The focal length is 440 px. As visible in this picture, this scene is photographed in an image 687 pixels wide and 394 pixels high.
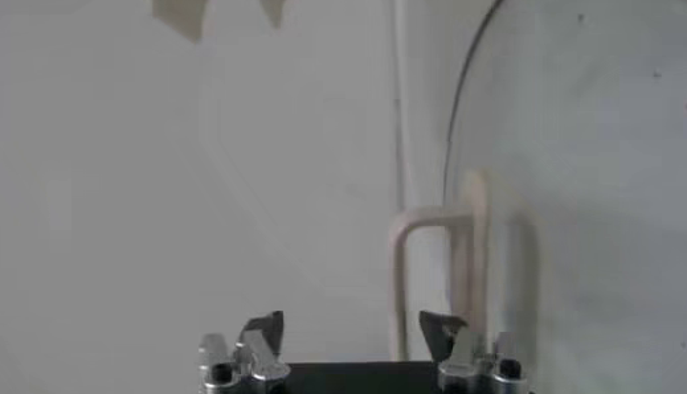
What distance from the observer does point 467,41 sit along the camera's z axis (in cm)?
29.7

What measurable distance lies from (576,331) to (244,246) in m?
0.472

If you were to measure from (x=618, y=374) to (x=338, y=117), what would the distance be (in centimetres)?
47.0

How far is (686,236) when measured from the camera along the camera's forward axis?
0.124 m

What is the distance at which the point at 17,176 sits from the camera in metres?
0.562

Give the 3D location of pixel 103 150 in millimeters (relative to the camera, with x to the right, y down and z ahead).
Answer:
(-319, -62, 569)

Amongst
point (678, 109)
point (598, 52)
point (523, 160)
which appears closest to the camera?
point (678, 109)

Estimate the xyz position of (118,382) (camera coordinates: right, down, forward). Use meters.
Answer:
(-0.325, 0.268, 0.599)

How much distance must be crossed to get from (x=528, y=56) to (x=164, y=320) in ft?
1.858

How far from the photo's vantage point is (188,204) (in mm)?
582

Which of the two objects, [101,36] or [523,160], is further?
[101,36]

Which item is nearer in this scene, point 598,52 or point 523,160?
point 598,52

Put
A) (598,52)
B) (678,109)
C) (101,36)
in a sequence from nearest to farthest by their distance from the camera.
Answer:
(678,109), (598,52), (101,36)

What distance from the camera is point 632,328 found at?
5.81 inches

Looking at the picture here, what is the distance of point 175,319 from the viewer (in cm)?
59.5

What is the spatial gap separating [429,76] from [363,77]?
178 mm

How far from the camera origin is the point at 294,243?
593 millimetres

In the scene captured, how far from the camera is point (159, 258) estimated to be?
58.7 centimetres

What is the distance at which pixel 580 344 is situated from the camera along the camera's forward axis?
0.583 ft

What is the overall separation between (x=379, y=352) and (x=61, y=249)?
0.464 m

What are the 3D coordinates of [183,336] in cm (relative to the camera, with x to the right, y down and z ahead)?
(-22.7, 19.8, 59.8)

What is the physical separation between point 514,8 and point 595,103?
85 mm

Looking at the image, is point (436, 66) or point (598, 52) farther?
point (436, 66)
